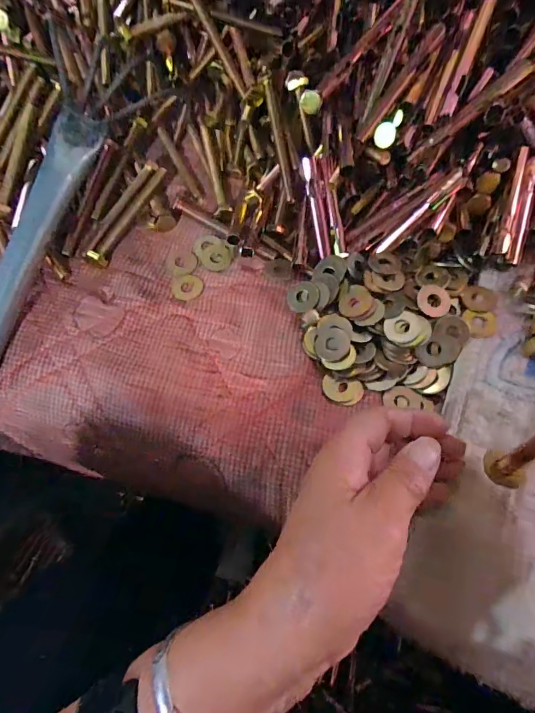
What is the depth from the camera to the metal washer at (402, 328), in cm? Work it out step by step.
Opposite edges: (384, 321), (427, 321)
Actual size parallel to the image plane: about 3.1 cm
Size in the image = 427 - 384 = 43 px
Focal length: about 400 px
Distance = focal length * actual size / size in the image = 400 * 3.1 / 43 = 28.8 cm
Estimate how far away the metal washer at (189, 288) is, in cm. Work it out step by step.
Opposite edges: (170, 288), (203, 288)
Actual size parallel to the image plane: about 2.6 cm
Size in the image = 203 - 170 = 33 px
Distance = focal length * actual size / size in the image = 400 * 2.6 / 33 = 31.5 cm
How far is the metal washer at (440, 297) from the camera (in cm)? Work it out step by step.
Opposite edges: (416, 301), (451, 301)
Actual size parallel to the image plane: about 2.5 cm
Size in the image = 451 - 416 = 35 px
Distance = focal length * actual size / size in the image = 400 * 2.5 / 35 = 28.6 cm
